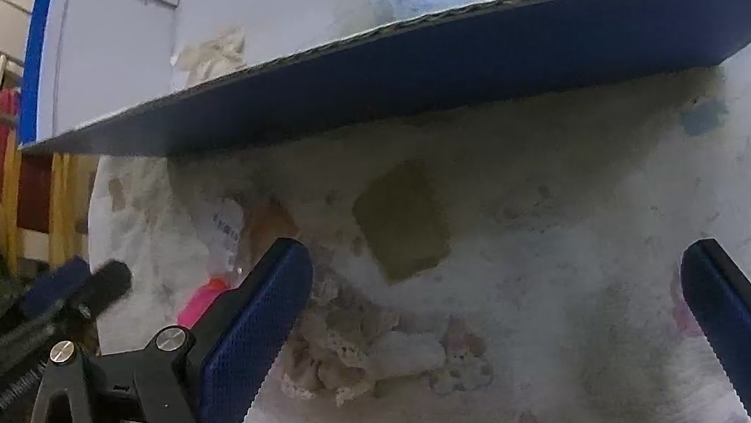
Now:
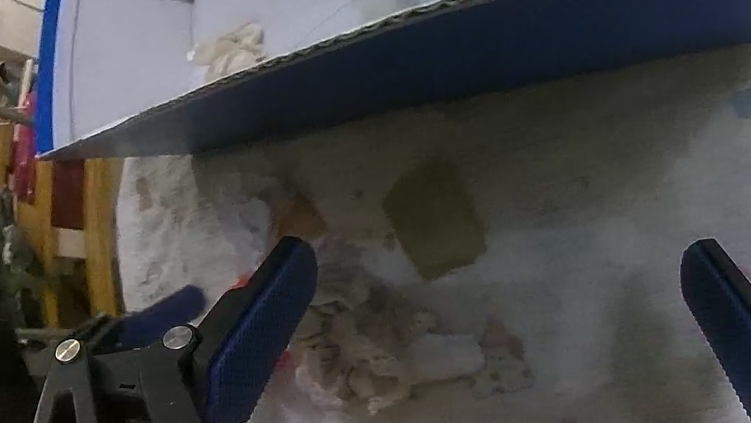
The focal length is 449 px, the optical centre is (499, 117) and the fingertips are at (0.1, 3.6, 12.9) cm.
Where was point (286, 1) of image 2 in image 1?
[269, 11]
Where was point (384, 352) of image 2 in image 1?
[352, 345]
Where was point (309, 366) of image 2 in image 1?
[281, 359]
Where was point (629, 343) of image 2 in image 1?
[583, 342]
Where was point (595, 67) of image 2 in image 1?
[555, 85]
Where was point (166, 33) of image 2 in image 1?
[148, 37]
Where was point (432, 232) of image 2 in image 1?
[408, 235]
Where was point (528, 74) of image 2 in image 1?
[493, 89]
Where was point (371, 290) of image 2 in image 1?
[340, 290]
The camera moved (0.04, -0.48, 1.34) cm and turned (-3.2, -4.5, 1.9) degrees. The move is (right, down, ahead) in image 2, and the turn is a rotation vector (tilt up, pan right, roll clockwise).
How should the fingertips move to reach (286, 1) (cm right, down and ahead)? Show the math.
Same point in image 1: (269, 11)
Lens distortion: too large to triangulate
Depth ≈ 22.0 cm
Right of the camera ≈ -11.7 cm
Down from the camera ≈ -6.3 cm
From the fingertips = (right, down, depth) − fingertips = (-11.7, -6.3, 22.0) − (0.1, 3.6, 12.9) = (-11.8, -9.9, 9.1) cm
Between the fingers? no
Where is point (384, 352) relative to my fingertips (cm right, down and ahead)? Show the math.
Same point in image 1: (352, 345)
Lens distortion: noticeable, but triangulation still works here
Corrected for the turn = (352, 345) rotated by (3.2, 4.5, -1.9) degrees = (400, 314)
Parallax in y = 314 − 352 = -38 px
Pixels from centre = 314 − 117 = 197 px
Depth = (focal length × move down − pixels from centre × move ahead) / parallax = (449 × (-0.48) − 197 × 1.34) / (-38) = (-215.52 − 263.98) / (-38) = -479.5 / (-38) = 12.6 cm
Right of the camera ≈ -3.7 cm
Down from the camera ≈ 7.5 cm
From the fingertips = (right, down, depth) − fingertips = (-3.7, 7.5, 12.6) − (0.1, 3.6, 12.9) = (-3.8, 3.9, -0.3) cm
Between the fingers? no
